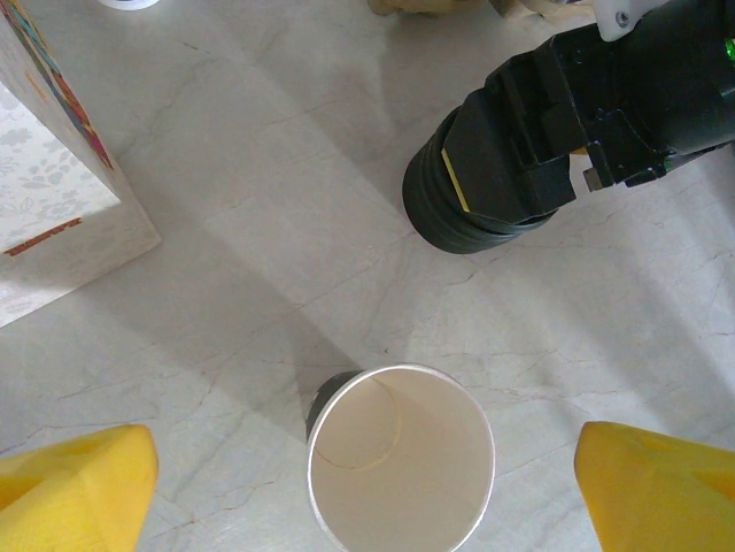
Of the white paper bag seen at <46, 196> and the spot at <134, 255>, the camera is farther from the spot at <134, 255>.
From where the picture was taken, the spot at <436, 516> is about 216 mm away.
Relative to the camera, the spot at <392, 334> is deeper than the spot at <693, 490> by 254 mm.
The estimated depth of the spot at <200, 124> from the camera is 302 mm.
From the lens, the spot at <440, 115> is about 347 mm away.
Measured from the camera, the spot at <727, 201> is 406 mm away.
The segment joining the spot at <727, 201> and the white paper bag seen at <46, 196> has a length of 512 mm.
